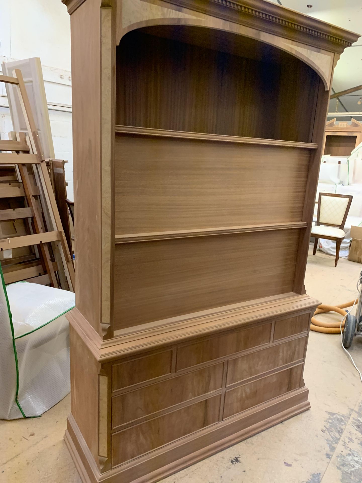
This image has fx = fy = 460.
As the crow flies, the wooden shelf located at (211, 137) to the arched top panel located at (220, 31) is 0.65m.
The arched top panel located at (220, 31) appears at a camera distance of 2.85m.
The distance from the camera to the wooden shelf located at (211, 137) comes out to 2.99m.
